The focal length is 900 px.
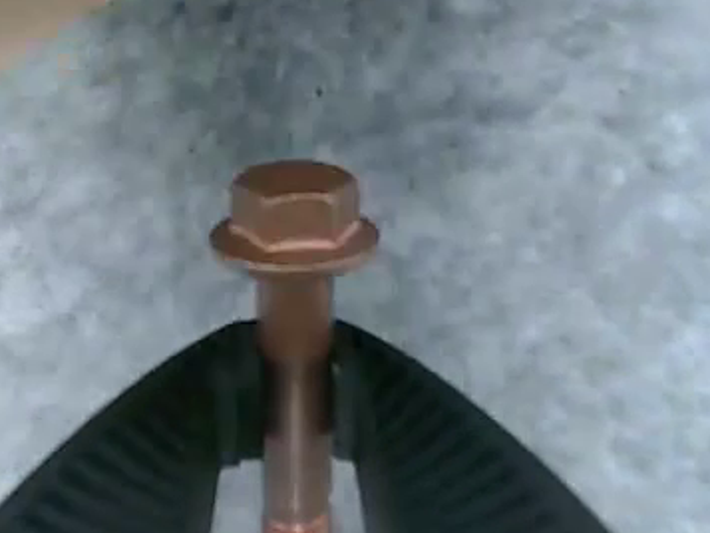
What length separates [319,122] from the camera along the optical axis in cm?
14.8

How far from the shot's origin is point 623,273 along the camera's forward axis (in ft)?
0.519

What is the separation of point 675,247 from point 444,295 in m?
0.041

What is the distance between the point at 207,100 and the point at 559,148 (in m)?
0.060

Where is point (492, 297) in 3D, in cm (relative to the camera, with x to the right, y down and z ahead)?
(2.4, 0.5, 15.9)

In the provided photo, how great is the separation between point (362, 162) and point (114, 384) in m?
0.060

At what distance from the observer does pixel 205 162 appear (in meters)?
0.150

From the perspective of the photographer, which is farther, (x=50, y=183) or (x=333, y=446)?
(x=50, y=183)

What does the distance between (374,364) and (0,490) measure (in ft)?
0.298

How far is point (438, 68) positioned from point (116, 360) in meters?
0.077

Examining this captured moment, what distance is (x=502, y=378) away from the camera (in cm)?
16.5

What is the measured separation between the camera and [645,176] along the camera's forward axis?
15.2cm

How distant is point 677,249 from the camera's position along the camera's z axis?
157 mm

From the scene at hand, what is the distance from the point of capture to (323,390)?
0.120 metres

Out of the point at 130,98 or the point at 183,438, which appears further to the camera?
the point at 130,98

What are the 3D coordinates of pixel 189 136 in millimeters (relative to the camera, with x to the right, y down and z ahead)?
(-28, -22, 149)

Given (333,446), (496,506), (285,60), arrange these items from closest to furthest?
(496,506)
(333,446)
(285,60)

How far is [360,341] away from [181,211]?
4.7cm

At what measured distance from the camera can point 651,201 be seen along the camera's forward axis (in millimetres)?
154

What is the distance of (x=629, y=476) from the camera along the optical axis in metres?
0.172

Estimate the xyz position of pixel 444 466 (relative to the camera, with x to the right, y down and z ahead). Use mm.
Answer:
(10, 21, 98)

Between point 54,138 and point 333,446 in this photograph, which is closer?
point 333,446

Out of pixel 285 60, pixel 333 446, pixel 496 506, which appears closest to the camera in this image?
pixel 496 506
